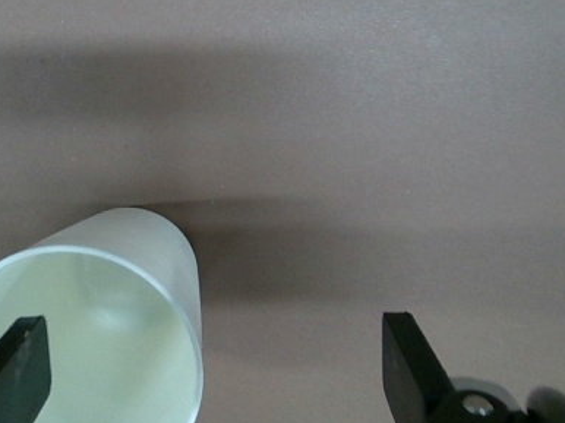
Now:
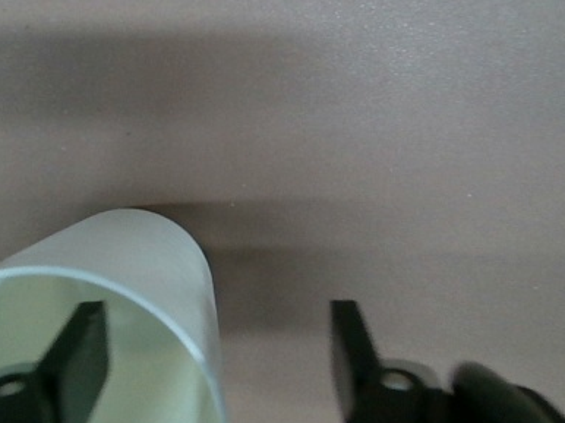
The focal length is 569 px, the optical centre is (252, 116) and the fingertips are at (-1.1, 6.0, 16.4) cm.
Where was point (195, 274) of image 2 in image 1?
[183, 259]
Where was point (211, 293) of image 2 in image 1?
[196, 277]
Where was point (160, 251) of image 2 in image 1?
[152, 236]
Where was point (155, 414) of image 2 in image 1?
[152, 372]
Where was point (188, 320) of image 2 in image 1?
[179, 296]
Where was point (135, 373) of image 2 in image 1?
[138, 338]
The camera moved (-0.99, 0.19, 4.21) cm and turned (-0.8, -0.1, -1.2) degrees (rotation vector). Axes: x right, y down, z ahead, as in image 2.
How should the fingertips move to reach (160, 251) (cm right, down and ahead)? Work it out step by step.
Same point in image 1: (152, 236)
Lens distortion: small
With the camera's turn undone = (152, 236) rotated by (0.8, 0.1, 1.2) degrees = (151, 226)
Parallax in y = 226 - 251 = -25 px
Pixels from centre = 226 - 116 = 110 px
Depth = (focal length * move down - pixels from centre * move ahead) / parallax = (569 * 0.19 - 110 * 4.21) / (-25) = (108.11 - 463.1) / (-25) = -354.99 / (-25) = 14.2 cm
Right of the camera = (x - centre x) * depth / focal length = (160 - 252) * 14.2 / 569 = -2.3 cm
Down from the camera = (y - centre y) * depth / focal length = (251 - 116) * 14.2 / 569 = 3.4 cm
From the fingertips = (right, down, depth) - fingertips = (-2.3, 3.4, 14.2) - (-1.1, 6.0, 16.4) = (-1.2, -2.6, -2.2) cm
Between the fingers? no
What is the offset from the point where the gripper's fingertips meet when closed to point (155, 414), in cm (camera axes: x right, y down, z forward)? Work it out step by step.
Same point in image 1: (152, 372)
Lens distortion: small
With the camera's turn undone = (152, 372) rotated by (0.8, 0.1, 1.2) degrees = (148, 360)
Parallax in y = 360 - 414 = -54 px
Pixels from centre = 360 - 116 = 244 px
Depth = (focal length * move down - pixels from centre * move ahead) / parallax = (569 * 0.19 - 244 * 4.21) / (-54) = (108.11 - 1027.24) / (-54) = -919.13 / (-54) = 17.0 cm
Right of the camera = (x - centre x) * depth / focal length = (155 - 252) * 17.0 / 569 = -2.9 cm
Down from the camera = (y - centre y) * depth / focal length = (414 - 116) * 17.0 / 569 = 8.9 cm
From the fingertips = (right, down, depth) - fingertips = (-2.9, 8.9, 17.0) - (-1.1, 6.0, 16.4) = (-1.8, 2.9, 0.6) cm
Between the fingers? no
